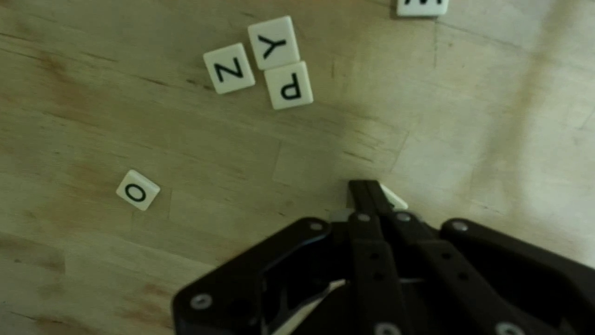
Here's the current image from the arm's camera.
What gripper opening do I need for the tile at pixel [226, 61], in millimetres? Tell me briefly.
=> The estimated width of the tile at pixel [226, 61] is 19 millimetres.
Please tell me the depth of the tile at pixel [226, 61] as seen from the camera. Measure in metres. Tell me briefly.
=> In camera coordinates, the tile at pixel [226, 61] has a depth of 0.15 metres.
